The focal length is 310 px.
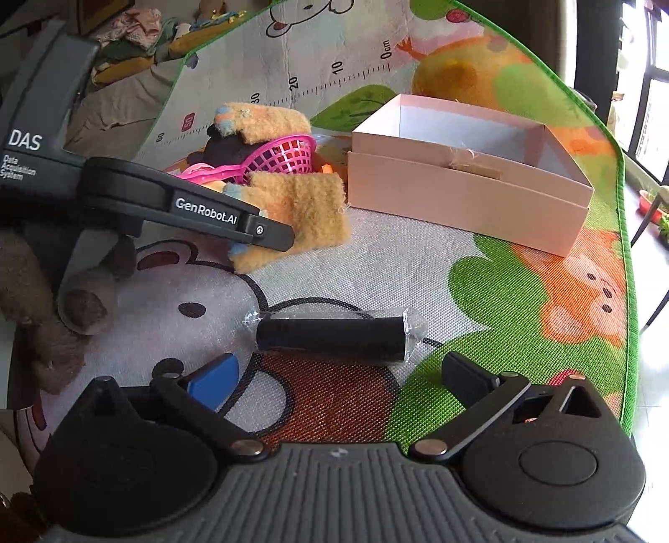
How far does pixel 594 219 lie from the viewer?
0.25 metres

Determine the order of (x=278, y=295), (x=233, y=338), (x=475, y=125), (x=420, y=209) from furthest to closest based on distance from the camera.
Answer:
(x=475, y=125)
(x=420, y=209)
(x=278, y=295)
(x=233, y=338)

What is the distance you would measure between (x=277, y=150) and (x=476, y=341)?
203 millimetres

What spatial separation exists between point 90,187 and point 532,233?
27.0 centimetres

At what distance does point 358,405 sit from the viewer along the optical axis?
0.439 ft

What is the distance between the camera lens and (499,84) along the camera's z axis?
13.62 inches

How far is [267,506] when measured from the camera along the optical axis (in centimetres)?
3.8

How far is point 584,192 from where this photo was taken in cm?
16.8

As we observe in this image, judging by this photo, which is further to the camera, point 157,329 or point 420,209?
point 420,209

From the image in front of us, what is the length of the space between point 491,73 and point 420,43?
13.9cm

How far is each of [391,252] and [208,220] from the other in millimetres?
135

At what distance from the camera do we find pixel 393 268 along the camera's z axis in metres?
0.20

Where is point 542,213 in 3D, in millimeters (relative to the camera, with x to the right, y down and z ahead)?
(154, -51, 194)

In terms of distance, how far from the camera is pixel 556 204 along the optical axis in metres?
0.18

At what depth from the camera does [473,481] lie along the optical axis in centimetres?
4.2

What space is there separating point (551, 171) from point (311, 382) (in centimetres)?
31.0

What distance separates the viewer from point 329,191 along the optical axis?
208 mm

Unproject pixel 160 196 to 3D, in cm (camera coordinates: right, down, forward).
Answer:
(-6.3, -3.0, 9.6)

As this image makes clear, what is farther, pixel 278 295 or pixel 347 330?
pixel 278 295

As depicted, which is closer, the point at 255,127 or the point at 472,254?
the point at 472,254

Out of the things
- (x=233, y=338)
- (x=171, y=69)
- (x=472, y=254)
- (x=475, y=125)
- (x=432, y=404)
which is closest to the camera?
(x=432, y=404)

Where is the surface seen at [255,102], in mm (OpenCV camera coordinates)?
(-177, -385, 576)

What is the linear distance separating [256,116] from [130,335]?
0.22 m
